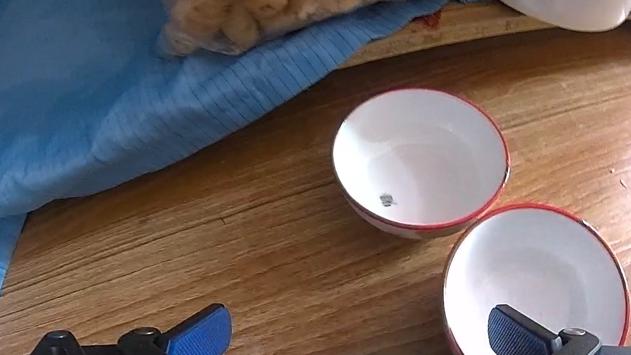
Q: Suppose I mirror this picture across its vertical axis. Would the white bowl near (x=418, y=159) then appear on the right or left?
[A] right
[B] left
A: B
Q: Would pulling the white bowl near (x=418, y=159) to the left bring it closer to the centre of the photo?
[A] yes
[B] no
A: A
